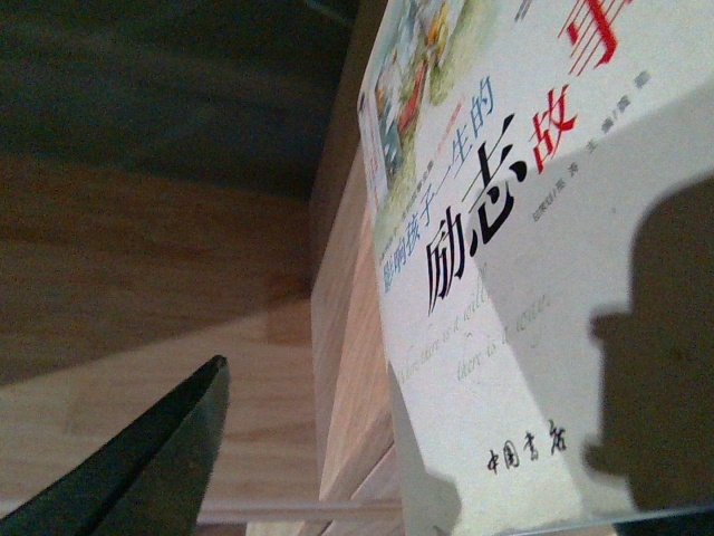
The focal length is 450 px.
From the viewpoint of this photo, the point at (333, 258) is 0.325 m away.
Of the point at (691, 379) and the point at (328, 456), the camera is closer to the point at (691, 379).
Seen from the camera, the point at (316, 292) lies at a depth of 0.367 m.
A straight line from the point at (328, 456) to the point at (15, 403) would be 0.185 m long.
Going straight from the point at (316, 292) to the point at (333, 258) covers 0.052 m.
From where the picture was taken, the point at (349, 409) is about 0.234 m away.
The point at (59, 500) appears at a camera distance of 0.060 m.
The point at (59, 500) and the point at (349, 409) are 0.182 m apart.
